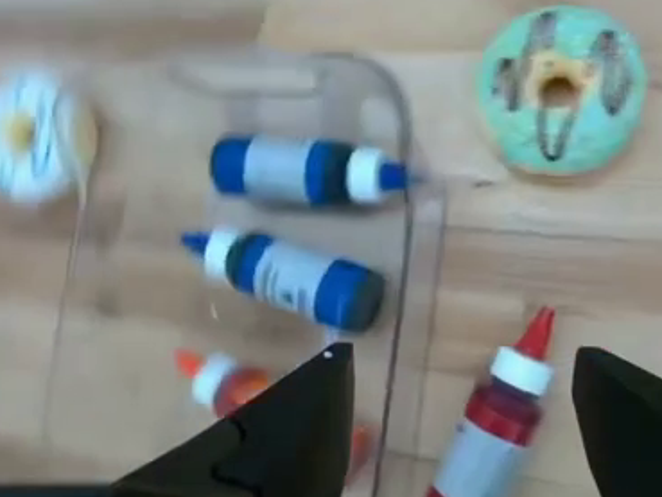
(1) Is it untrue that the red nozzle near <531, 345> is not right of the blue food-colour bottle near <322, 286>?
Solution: Yes.
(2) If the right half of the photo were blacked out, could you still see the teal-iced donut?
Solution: No.
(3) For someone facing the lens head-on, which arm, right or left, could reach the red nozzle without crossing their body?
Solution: Left.
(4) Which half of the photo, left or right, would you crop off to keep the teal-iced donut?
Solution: Left.
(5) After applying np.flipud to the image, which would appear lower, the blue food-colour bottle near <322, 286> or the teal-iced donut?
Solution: The teal-iced donut.
